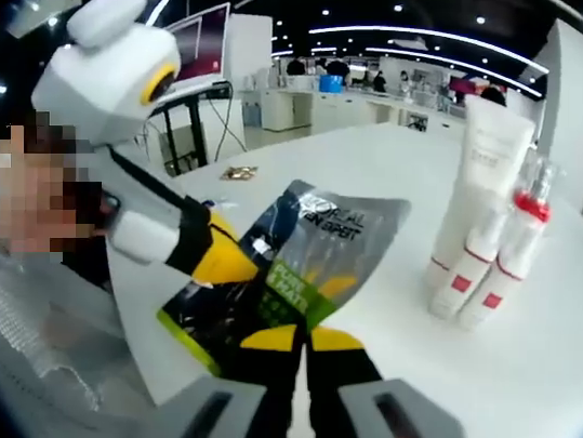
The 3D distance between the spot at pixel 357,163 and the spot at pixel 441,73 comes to 18.5 feet.
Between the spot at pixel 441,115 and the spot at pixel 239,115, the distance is 7.2 feet.
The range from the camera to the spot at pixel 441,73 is 11.7 feet.
